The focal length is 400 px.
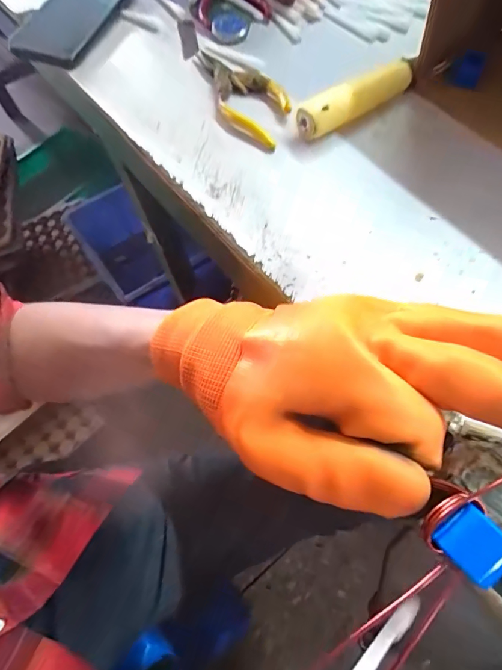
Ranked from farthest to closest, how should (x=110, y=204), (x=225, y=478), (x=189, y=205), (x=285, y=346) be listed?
1. (x=110, y=204)
2. (x=225, y=478)
3. (x=189, y=205)
4. (x=285, y=346)

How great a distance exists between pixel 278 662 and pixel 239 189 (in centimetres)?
88.8

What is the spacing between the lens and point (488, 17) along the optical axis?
0.426 m

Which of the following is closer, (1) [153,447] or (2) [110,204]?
(1) [153,447]

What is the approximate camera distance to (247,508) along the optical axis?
47.0 cm

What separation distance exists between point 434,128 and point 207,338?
1.035 ft

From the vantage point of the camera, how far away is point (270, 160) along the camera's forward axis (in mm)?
364

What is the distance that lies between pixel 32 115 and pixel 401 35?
201.7cm

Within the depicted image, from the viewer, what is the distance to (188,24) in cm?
50.5

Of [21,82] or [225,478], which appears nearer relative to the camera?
[225,478]

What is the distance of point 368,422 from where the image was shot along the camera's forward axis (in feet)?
0.482

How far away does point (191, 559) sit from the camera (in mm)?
450

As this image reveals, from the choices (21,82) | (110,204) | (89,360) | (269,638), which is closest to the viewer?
(89,360)

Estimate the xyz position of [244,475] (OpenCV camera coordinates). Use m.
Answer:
(-0.006, 0.177, 0.482)

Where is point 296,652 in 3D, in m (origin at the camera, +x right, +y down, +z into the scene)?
(0.093, 0.654, 0.753)

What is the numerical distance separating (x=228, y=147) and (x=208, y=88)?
9.8 centimetres

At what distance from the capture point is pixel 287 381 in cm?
16.0

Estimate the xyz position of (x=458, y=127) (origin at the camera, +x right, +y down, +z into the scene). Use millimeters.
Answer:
(194, -191, 371)

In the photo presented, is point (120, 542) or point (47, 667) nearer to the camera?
point (47, 667)

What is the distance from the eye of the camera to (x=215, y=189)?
35.3 centimetres

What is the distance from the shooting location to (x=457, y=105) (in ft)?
1.243

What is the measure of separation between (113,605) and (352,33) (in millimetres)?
661

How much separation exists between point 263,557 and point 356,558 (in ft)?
1.469
